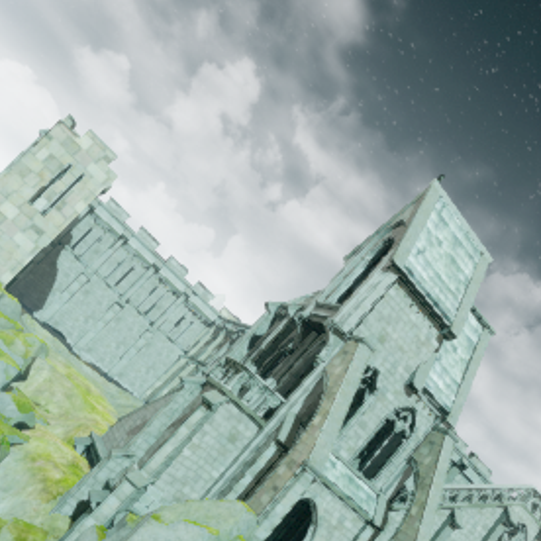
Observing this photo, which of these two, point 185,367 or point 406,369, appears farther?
point 185,367

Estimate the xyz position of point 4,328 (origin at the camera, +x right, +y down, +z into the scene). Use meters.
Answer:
(-16.68, 4.23, 43.94)

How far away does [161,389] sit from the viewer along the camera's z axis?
5872 centimetres

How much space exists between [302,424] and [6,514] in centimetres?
1294

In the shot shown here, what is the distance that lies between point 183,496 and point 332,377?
27.4ft

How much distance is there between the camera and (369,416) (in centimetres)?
2964

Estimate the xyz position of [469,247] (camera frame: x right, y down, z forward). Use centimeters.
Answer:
(1079, -112, 3322)

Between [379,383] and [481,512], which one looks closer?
[379,383]

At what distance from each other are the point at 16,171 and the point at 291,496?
3285 cm

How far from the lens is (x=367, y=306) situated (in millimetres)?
29078

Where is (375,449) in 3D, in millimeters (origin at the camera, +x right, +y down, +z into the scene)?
(5778, 9893, 32919)

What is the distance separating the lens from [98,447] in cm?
3339

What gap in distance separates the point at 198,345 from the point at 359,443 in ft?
117

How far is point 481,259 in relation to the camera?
33.5m

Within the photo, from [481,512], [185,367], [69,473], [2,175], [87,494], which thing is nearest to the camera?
[87,494]

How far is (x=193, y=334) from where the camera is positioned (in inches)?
2520

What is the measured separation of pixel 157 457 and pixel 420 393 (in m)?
13.0

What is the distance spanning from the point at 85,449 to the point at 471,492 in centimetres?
2142

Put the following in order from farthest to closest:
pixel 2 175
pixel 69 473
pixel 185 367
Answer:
1. pixel 185 367
2. pixel 2 175
3. pixel 69 473

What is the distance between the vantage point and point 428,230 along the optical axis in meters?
31.6

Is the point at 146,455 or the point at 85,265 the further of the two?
the point at 85,265

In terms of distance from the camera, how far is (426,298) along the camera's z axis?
30.1 m

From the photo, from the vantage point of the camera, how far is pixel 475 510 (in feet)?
107
